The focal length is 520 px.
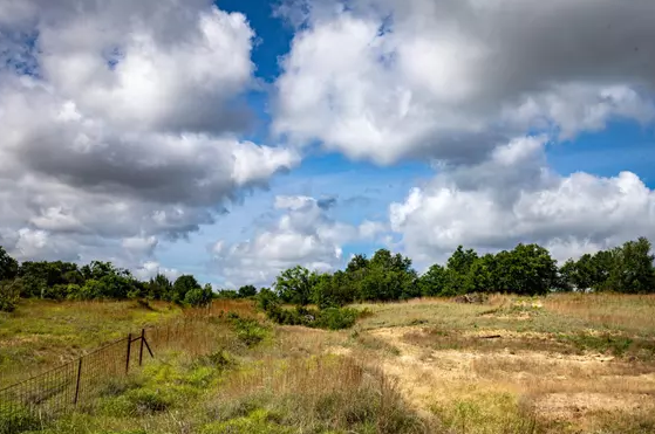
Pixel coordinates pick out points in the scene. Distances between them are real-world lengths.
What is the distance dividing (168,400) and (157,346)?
22.4 ft

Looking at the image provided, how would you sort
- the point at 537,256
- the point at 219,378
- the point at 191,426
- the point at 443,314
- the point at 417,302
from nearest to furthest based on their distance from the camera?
the point at 191,426
the point at 219,378
the point at 443,314
the point at 417,302
the point at 537,256

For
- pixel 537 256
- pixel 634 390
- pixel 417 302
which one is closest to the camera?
pixel 634 390

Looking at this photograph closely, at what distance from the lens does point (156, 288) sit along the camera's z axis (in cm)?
4966

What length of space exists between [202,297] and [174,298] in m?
4.95

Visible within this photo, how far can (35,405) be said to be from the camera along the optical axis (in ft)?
30.8

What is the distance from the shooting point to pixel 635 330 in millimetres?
29604

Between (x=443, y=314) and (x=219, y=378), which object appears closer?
(x=219, y=378)

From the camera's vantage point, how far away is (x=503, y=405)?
495 inches

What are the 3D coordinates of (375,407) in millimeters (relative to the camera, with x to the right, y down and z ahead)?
(882, 3507, 9555)

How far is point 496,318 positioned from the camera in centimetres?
3706

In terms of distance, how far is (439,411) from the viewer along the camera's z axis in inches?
467

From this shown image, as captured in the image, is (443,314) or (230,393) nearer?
(230,393)

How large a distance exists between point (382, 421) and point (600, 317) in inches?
1282

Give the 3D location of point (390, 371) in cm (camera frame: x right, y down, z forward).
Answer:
(208, 509, 1712)

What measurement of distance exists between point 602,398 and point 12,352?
17.1m

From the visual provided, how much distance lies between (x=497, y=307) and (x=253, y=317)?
24622 mm

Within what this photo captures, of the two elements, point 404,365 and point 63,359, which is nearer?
point 63,359

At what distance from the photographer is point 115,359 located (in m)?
13.9

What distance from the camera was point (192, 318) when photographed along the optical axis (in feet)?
80.4

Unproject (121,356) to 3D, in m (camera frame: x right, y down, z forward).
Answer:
(-5.95, 4.03, 15.07)

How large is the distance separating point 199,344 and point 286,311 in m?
18.8

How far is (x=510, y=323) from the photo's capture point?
34.0 meters
